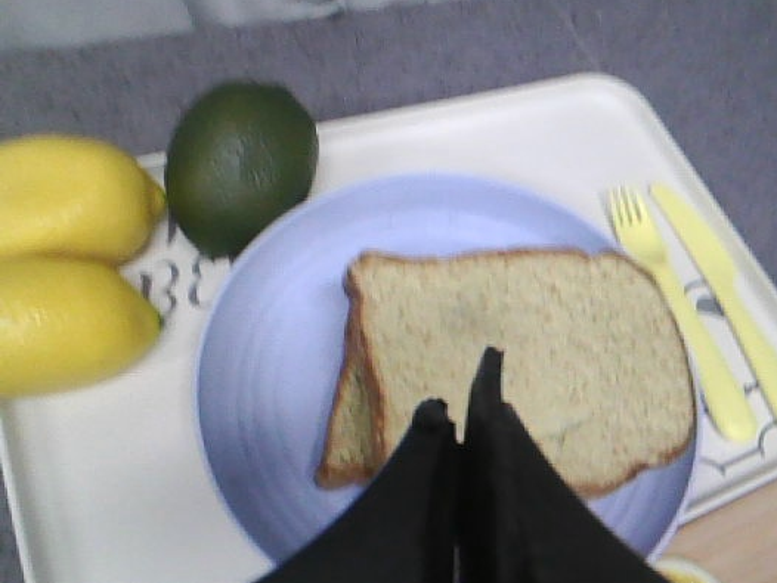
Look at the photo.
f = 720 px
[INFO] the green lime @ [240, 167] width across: 8 centimeters
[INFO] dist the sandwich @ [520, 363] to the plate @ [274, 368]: 12 centimeters
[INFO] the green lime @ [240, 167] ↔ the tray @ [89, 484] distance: 14 centimeters
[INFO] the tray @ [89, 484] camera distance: 29 centimeters
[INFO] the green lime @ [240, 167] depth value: 31 centimeters
